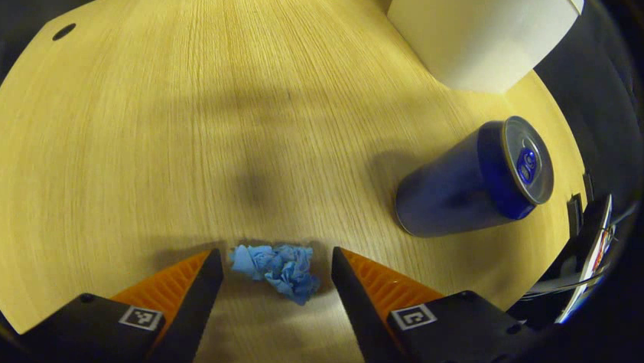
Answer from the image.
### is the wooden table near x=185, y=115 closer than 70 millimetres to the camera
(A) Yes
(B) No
(B) No

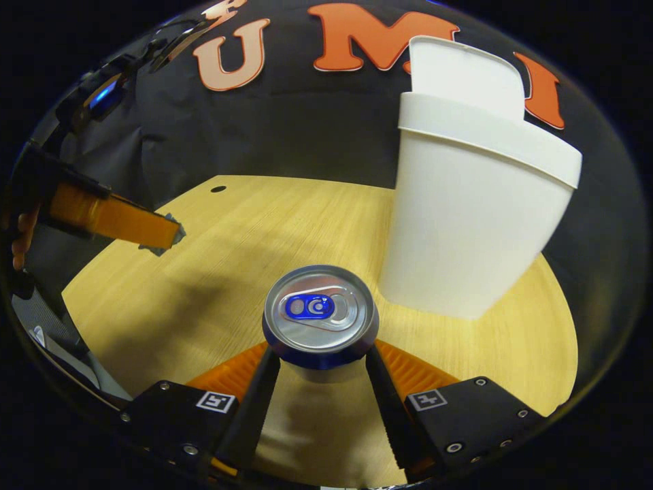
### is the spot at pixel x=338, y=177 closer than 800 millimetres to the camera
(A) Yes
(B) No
(A) Yes

